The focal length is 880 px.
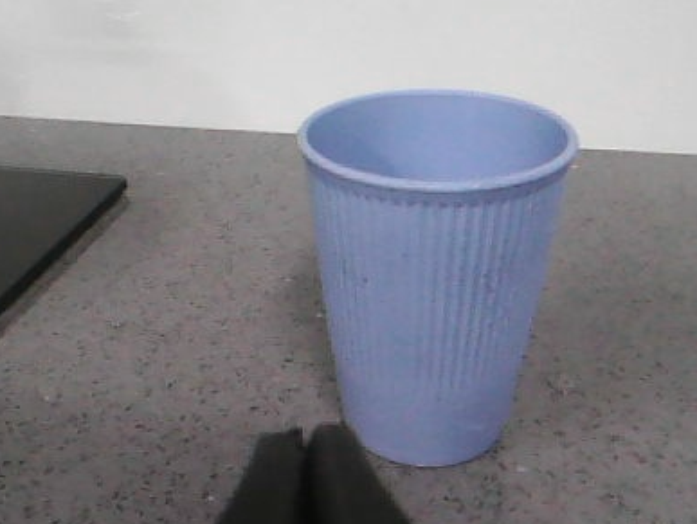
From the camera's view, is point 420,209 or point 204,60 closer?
point 420,209

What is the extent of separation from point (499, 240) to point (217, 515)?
12.1 centimetres

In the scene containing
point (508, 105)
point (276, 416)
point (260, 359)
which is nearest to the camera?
point (508, 105)

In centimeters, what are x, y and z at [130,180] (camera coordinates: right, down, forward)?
(-12.5, -4.7, 50.1)

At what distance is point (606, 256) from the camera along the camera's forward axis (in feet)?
1.381

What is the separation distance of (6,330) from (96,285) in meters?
0.048

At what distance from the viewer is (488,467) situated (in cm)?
29.2

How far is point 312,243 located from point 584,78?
0.651 feet

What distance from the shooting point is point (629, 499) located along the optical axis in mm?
279

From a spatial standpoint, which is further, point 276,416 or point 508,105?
point 276,416

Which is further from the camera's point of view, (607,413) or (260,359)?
(260,359)

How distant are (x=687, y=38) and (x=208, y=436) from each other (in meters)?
0.353

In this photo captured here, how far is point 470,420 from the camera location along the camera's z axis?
28.1 centimetres

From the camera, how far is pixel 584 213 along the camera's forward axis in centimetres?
45.9

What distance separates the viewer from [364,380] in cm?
27.9

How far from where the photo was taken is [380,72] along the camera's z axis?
536 millimetres

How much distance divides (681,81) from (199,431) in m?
0.351

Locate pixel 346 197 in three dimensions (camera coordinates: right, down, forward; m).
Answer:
(-0.001, -0.018, 0.242)

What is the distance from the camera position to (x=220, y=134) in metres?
0.566

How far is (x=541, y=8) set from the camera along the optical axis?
1.641 ft

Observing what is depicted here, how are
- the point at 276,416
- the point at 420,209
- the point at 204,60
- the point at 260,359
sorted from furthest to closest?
the point at 204,60
the point at 260,359
the point at 276,416
the point at 420,209

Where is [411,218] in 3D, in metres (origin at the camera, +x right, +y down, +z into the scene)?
(0.017, -0.012, 0.236)
